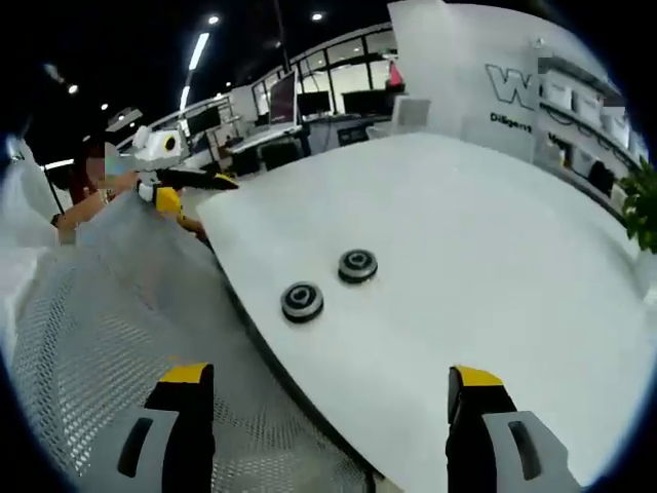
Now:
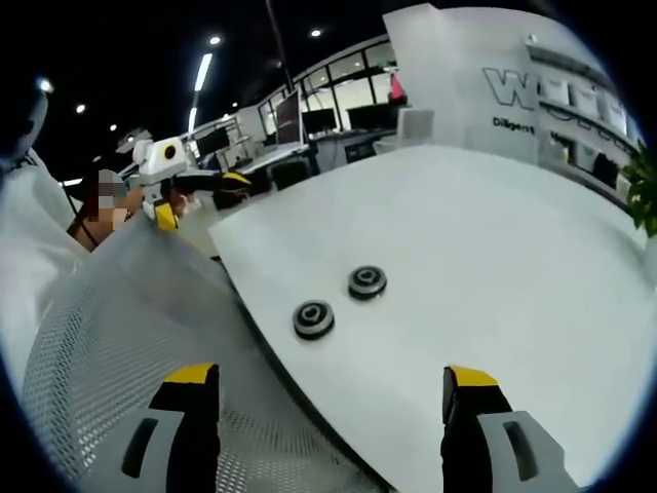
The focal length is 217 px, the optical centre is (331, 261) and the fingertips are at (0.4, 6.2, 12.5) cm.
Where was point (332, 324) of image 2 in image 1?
[322, 307]
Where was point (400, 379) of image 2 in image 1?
[393, 369]
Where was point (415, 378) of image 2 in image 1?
[409, 370]
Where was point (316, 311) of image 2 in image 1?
[305, 294]
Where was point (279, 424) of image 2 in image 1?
[266, 412]
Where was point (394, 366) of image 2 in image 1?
[386, 355]
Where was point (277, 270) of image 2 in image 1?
[265, 250]
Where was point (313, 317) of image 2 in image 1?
[302, 300]
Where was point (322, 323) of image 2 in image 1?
[311, 306]
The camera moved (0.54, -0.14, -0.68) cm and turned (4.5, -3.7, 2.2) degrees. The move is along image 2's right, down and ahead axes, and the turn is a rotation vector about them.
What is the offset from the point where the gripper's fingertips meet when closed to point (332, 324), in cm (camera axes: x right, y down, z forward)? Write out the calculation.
Same point in image 1: (322, 307)
Lens distortion: small
Corrected for the turn = (322, 307) rotated by (-4.5, 3.7, -2.2) degrees = (338, 325)
Parallax in x = 338 - 332 = 6 px, too small to triangulate
Depth ≈ 21.1 cm
Right of the camera ≈ 0.2 cm
Down from the camera ≈ 6.3 cm
Offset = (right, down, depth) - fingertips = (0.2, 6.3, 21.1) - (0.4, 6.2, 12.5) = (-0.2, 0.1, 8.6) cm
Between the fingers? no
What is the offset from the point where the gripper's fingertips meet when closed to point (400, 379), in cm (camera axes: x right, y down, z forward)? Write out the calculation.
Same point in image 1: (393, 369)
Lens distortion: too large to triangulate
Depth ≈ 15.7 cm
Right of the camera ≈ 5.9 cm
Down from the camera ≈ 10.0 cm
Offset = (right, down, depth) - fingertips = (5.9, 10.0, 15.7) - (0.4, 6.2, 12.5) = (5.5, 3.8, 3.2) cm
Between the fingers? no
